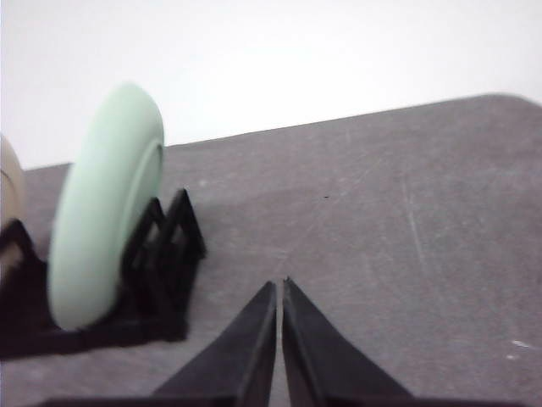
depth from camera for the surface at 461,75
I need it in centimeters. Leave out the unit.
67.2
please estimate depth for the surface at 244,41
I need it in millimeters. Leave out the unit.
655
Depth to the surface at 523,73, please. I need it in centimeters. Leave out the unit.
66.8
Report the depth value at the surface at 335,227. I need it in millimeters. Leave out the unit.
414
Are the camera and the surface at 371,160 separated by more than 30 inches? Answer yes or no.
no
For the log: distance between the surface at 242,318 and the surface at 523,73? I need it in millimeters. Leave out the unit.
759
